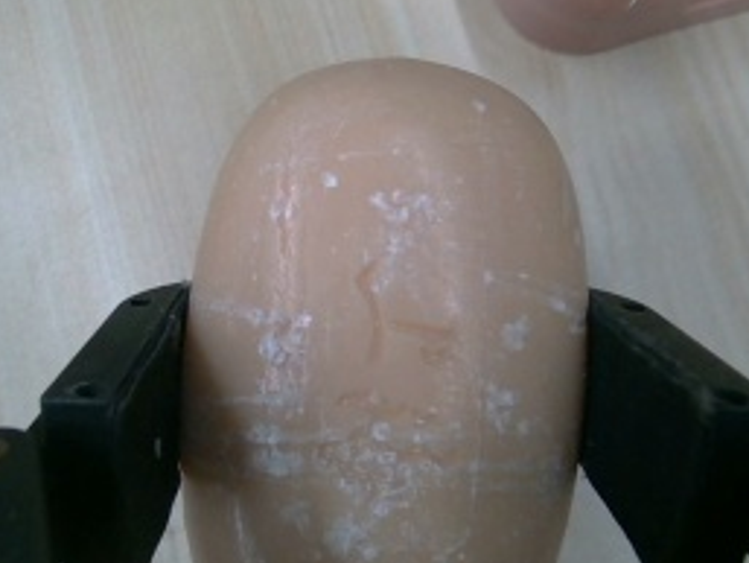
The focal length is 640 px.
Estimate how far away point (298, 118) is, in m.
0.083
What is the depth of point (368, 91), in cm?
8.2
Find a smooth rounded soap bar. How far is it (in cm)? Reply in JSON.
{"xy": [380, 401], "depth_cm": 7.3}
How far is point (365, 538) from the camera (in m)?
0.073
